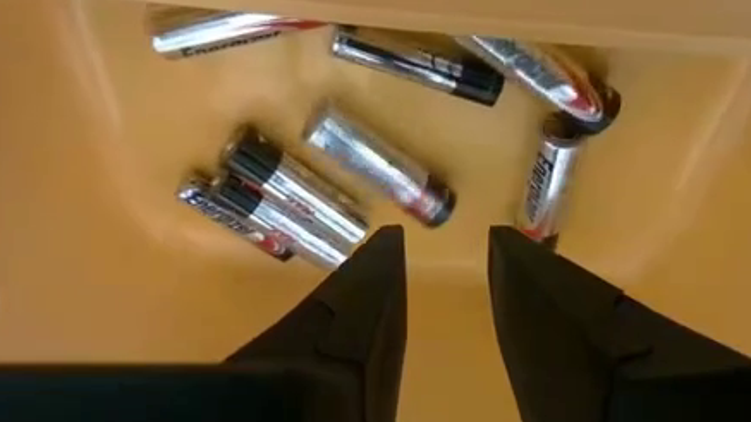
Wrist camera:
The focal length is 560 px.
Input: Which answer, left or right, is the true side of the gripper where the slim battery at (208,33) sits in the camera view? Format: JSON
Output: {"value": "left"}
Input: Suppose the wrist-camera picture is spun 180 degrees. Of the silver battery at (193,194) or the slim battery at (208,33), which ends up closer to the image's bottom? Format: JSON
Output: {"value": "the slim battery"}
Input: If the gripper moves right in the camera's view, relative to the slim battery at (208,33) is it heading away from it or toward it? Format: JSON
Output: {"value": "away from it"}
